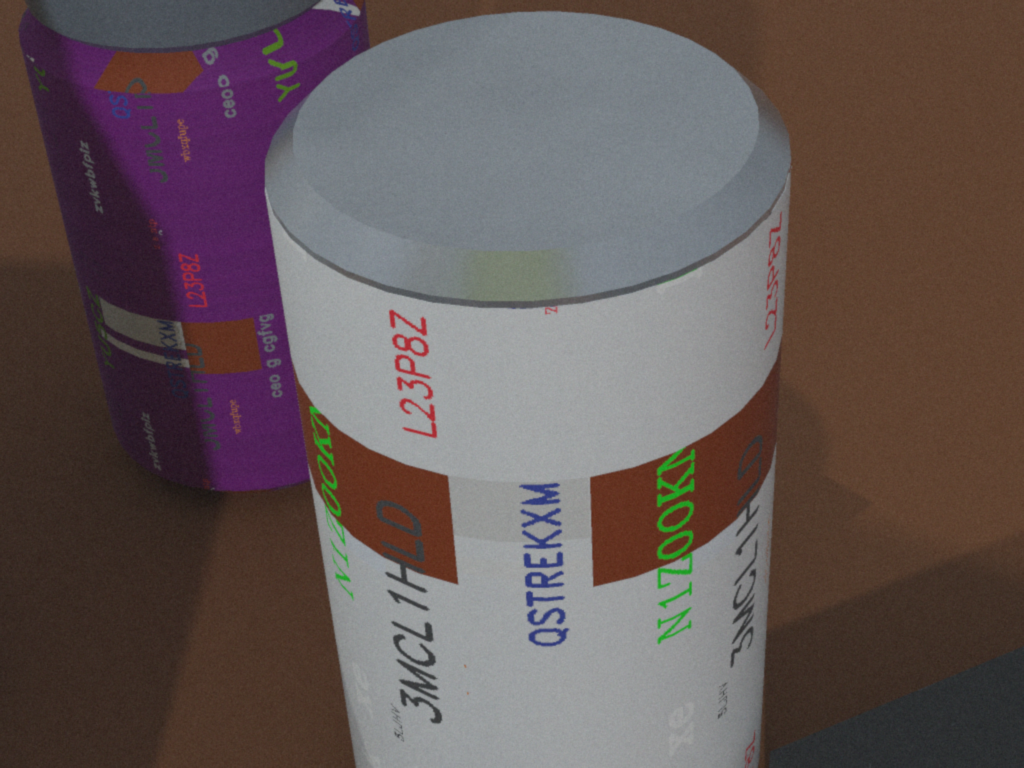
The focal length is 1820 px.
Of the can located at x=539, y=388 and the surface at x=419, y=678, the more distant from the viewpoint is the surface at x=419, y=678.
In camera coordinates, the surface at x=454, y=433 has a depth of 21.7 cm.
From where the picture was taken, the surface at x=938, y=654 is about 31.6 cm away.
